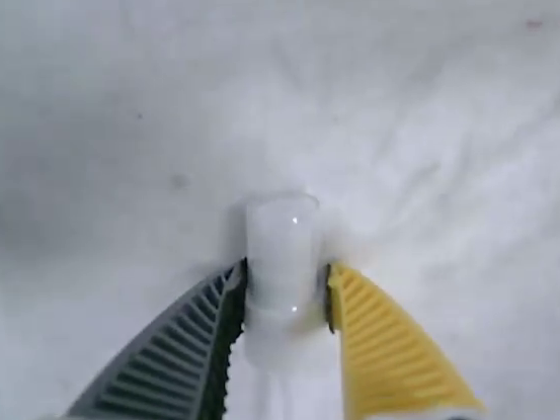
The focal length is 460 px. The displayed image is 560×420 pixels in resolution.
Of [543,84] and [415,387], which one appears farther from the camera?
[543,84]

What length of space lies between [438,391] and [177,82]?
0.089 metres

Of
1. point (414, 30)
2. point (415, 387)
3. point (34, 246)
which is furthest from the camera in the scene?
point (34, 246)

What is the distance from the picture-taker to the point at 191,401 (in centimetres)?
8.1

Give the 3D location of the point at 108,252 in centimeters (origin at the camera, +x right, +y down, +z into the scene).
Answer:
(-4.7, 1.2, 12.9)

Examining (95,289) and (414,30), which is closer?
(414,30)

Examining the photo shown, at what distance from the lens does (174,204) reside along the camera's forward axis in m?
0.124

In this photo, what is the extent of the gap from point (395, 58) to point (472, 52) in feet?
0.061

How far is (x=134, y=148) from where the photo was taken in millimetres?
119

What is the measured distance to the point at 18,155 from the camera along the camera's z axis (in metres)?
0.120

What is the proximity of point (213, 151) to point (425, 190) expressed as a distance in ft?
0.189

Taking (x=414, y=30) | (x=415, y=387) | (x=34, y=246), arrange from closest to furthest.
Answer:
1. (x=415, y=387)
2. (x=414, y=30)
3. (x=34, y=246)

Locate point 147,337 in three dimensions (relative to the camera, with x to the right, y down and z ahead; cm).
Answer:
(-2.7, 2.6, 9.6)

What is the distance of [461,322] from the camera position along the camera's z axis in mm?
135

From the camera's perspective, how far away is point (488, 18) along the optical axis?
4.20 inches

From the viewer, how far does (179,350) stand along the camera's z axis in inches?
3.63

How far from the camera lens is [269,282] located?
11.9cm

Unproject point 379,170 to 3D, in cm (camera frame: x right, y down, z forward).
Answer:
(2.6, -1.0, 12.0)

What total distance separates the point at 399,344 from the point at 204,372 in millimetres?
39

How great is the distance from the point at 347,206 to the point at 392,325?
0.121 ft

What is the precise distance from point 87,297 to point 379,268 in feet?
0.276

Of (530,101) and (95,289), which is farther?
(95,289)

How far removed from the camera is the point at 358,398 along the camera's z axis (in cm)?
8.2
